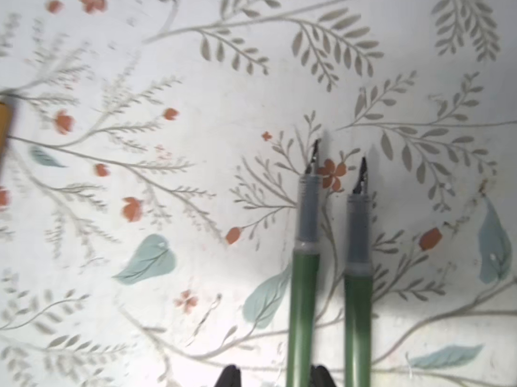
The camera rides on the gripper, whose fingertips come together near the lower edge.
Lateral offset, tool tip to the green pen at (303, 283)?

right 0.9 cm

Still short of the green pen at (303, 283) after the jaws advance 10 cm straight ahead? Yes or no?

no

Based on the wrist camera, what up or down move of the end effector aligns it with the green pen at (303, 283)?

up 0.1 cm

